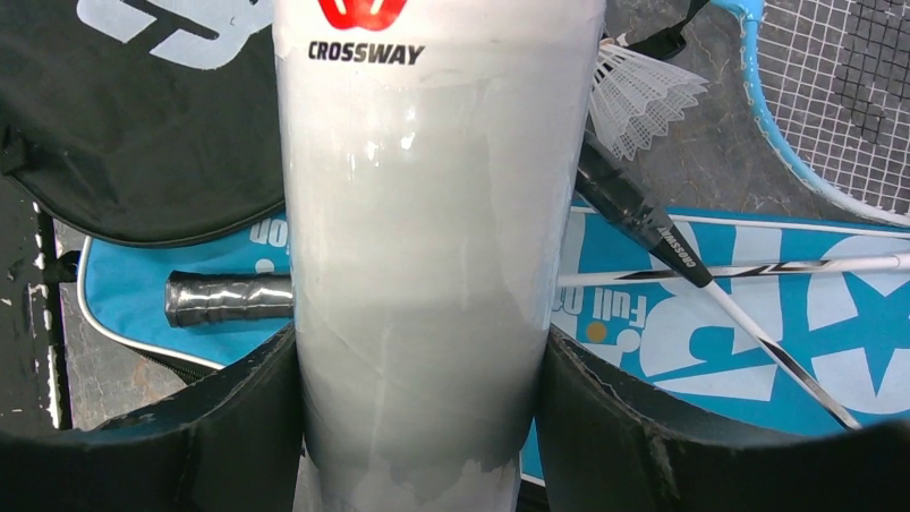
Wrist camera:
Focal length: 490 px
In the picture, does the black cover near 127,127 sit to the left or to the right of the jaws of the gripper?
left
So in this frame, is the gripper off to the left or the right of the shuttlecock near 644,91?
left
With respect to the black cover near 127,127, is the blue cover near 654,327 on the right or the left as seen in the photo?
right
Which way in the image, up or down, should the robot move the blue cover near 654,327 to put it at the shuttlecock near 644,91?
up
As pictured, are the gripper fingers to the left or the right of the grey racket handle near 227,297?
right
